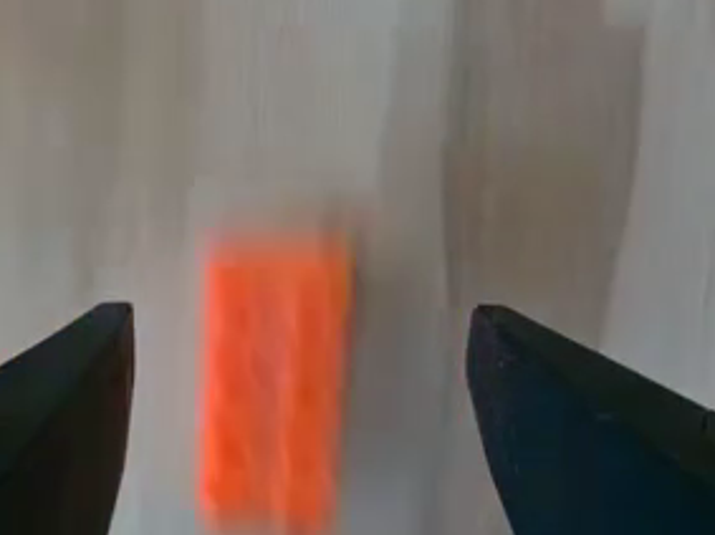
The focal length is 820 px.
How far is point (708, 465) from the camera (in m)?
0.066
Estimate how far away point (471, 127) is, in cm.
18.1
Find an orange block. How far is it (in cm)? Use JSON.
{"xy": [276, 301], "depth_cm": 18.1}
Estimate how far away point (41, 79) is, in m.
0.192
